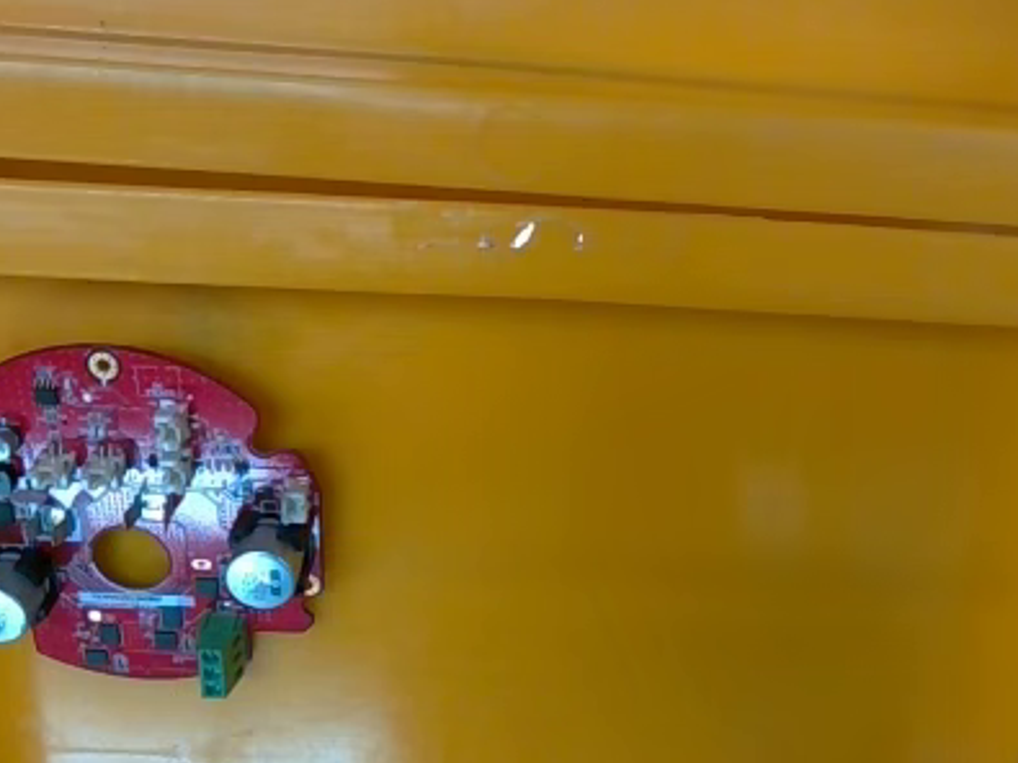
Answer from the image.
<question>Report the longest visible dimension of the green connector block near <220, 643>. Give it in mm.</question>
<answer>20</answer>
